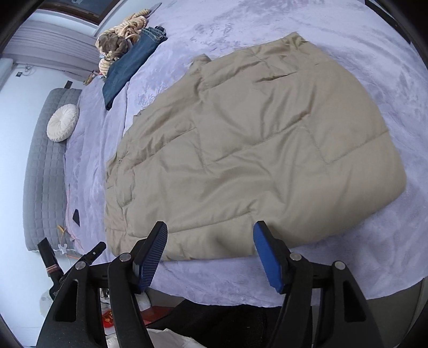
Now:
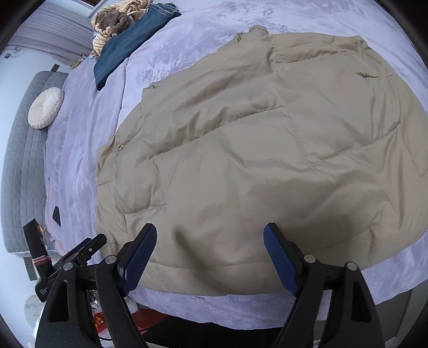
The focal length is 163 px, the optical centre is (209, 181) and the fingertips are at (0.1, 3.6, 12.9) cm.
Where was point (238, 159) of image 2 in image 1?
[165, 167]
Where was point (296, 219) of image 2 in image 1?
[194, 203]
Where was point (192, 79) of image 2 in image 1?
[149, 116]
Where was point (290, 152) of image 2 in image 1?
[192, 159]
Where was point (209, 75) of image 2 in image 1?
[157, 111]
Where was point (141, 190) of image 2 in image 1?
[126, 189]
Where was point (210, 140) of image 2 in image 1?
[156, 156]
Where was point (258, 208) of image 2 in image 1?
[174, 196]
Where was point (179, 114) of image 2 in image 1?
[143, 140]
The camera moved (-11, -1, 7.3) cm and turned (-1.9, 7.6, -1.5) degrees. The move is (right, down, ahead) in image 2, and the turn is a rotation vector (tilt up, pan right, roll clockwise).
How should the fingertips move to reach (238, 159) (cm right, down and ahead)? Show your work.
Same point in image 1: (165, 167)
Lens distortion: small
Without the rotation = (165, 167) rotated by (1.9, -7.6, 1.5) degrees = (141, 159)
Shift in x = 141 − 238 = -97 px
Pixels from centre = 141 − 209 = -68 px
Depth = (focal length × move right − pixels from centre × move ahead) / shift = (163 × (-11) − (-68) × 7.3) / (-97) = (-1793 − (-496.4)) / (-97) = -1296.6 / (-97) = 13.4 cm
Right of the camera = (x − centre x) × depth / focal length = (238 − 209) × 13.4 / 163 = 2.4 cm
Down from the camera = (y − centre y) × depth / focal length = (159 − 181) × 13.4 / 163 = -1.8 cm
From the fingertips = (right, down, depth) − fingertips = (2.4, -1.8, 13.4) − (0.1, 3.6, 12.9) = (2.3, -5.4, 0.5) cm
Between the fingers? no
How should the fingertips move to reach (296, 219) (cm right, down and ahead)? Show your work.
Same point in image 1: (194, 203)
Lens distortion: too large to triangulate
Depth by eye ≈ 11.1 cm
Right of the camera ≈ 6.7 cm
Down from the camera ≈ 2.9 cm
From the fingertips = (right, down, depth) − fingertips = (6.7, 2.9, 11.1) − (0.1, 3.6, 12.9) = (6.6, -0.7, -1.8) cm
Between the fingers? no
